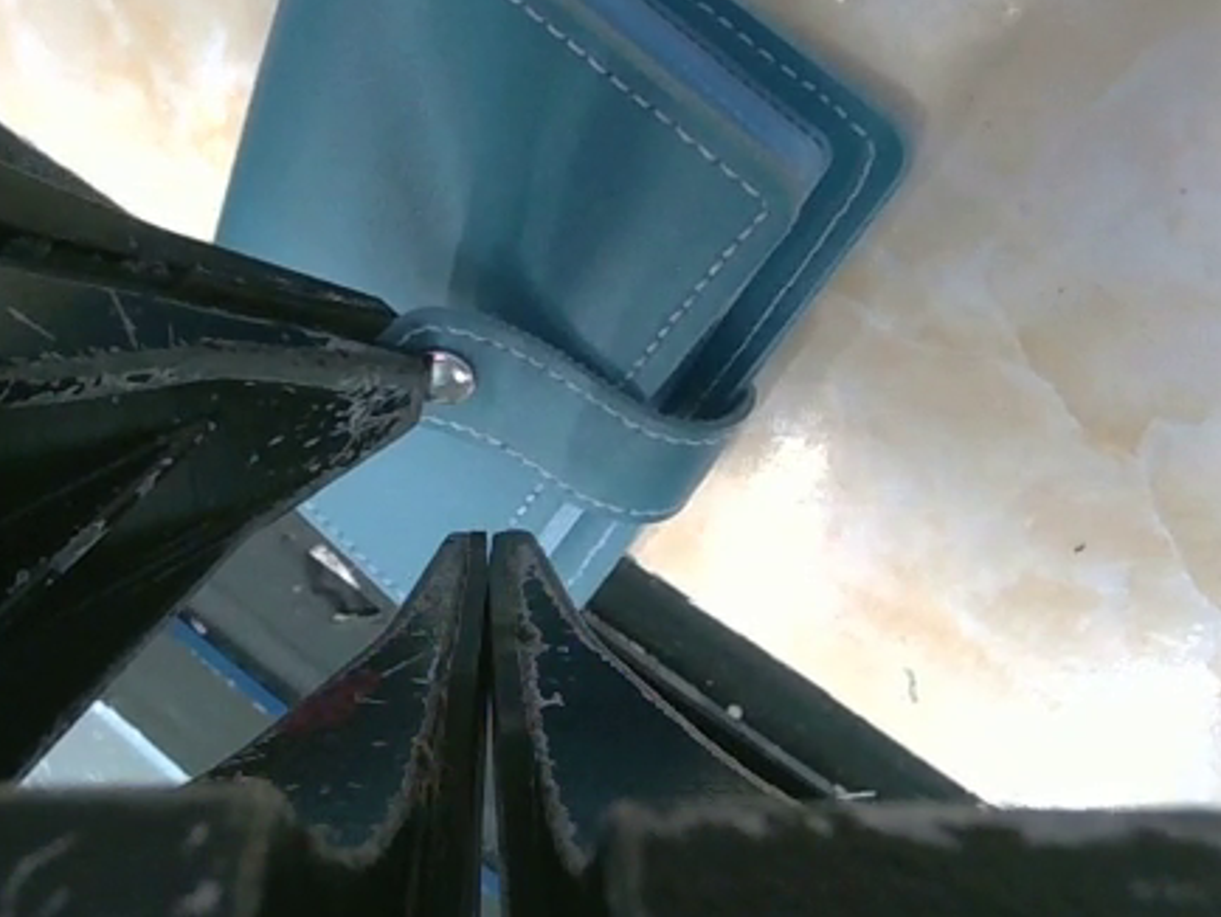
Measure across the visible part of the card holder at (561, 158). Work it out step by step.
Physical size ≈ 7.7 cm
Opposite edges: (259, 74), (738, 424)
Size in pixels = √((738 - 259)² + (424 - 74)²) = 593 px
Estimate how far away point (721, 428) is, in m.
0.156
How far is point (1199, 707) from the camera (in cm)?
15.0
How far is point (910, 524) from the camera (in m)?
0.161
